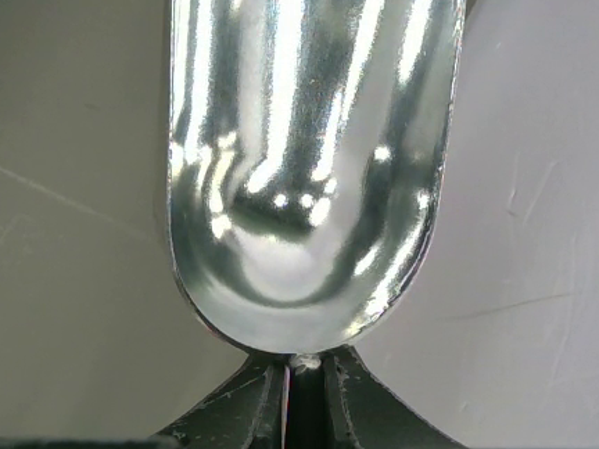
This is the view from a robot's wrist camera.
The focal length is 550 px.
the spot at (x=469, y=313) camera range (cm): 43.8
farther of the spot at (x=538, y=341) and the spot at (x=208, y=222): spot at (x=538, y=341)
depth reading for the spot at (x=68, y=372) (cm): 41.4
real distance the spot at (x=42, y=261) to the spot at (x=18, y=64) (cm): 13.1
